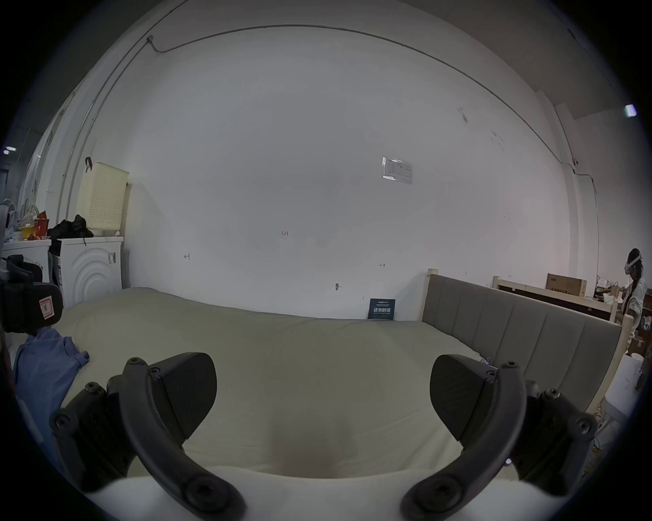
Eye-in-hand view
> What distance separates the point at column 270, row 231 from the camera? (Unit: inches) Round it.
It's about 42 in away.
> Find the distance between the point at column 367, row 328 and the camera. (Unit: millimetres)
That's 965 mm.
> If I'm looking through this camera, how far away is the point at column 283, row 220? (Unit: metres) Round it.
The point at column 283, row 220 sits about 1.08 m away.
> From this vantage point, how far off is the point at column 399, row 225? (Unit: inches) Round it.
Looks like 45 in.
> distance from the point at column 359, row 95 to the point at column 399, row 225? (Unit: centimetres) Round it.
Estimated: 100 cm.
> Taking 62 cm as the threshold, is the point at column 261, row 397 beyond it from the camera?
No
